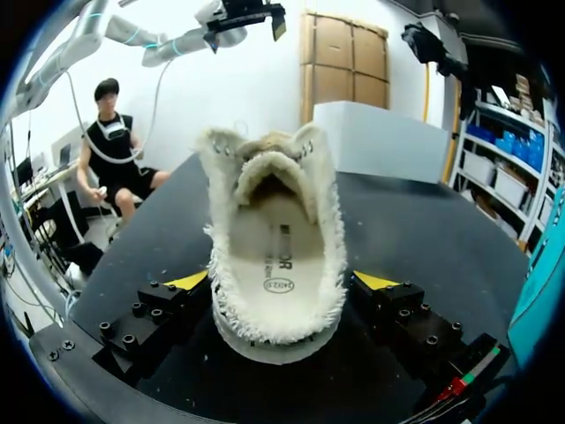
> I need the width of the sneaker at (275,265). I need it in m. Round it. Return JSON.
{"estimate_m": 0.07}
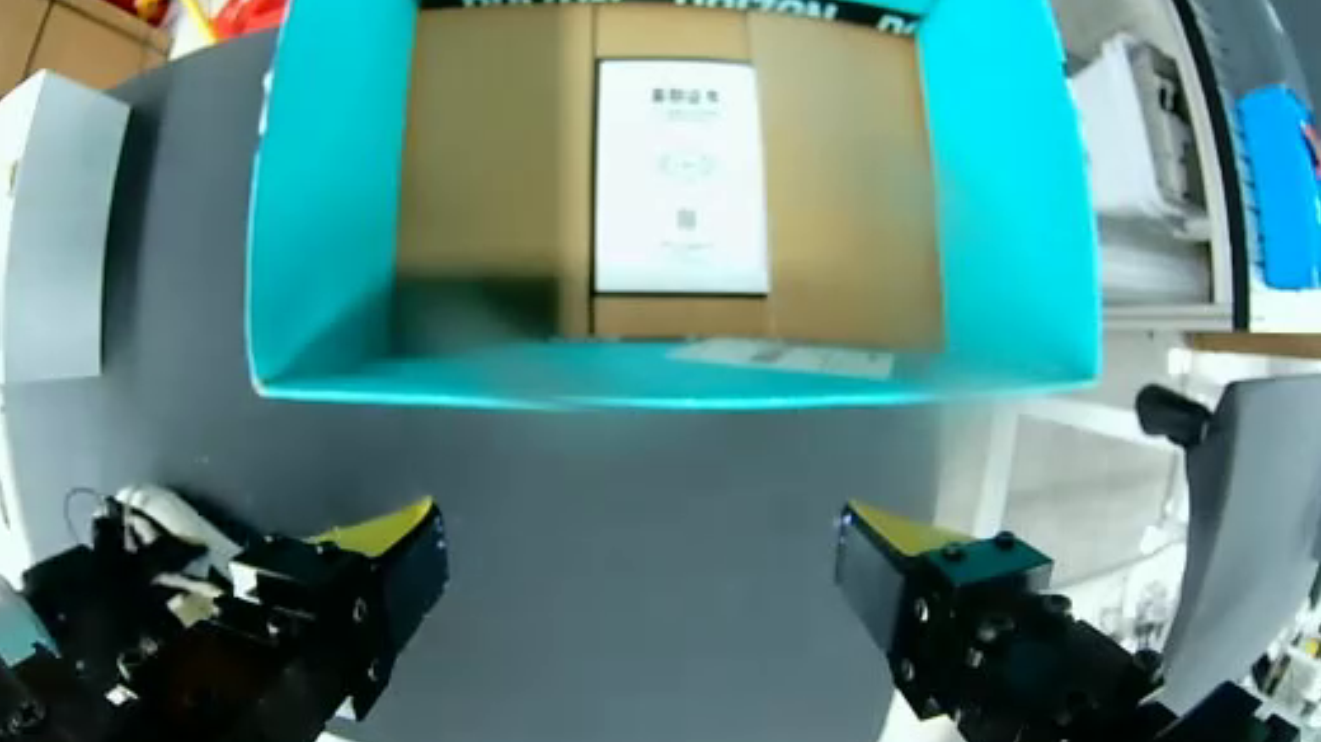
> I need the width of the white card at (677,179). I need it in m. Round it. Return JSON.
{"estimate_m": 0.11}
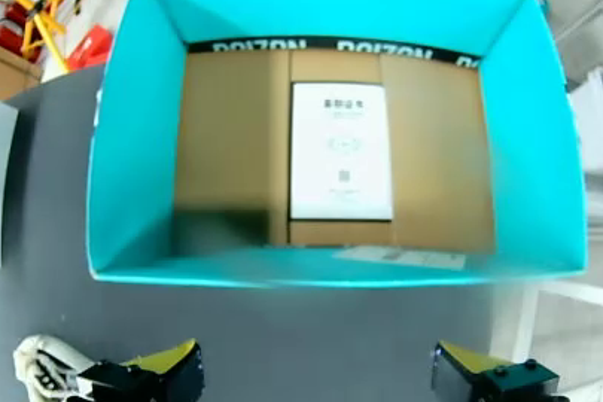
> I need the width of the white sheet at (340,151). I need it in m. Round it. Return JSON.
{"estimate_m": 0.11}
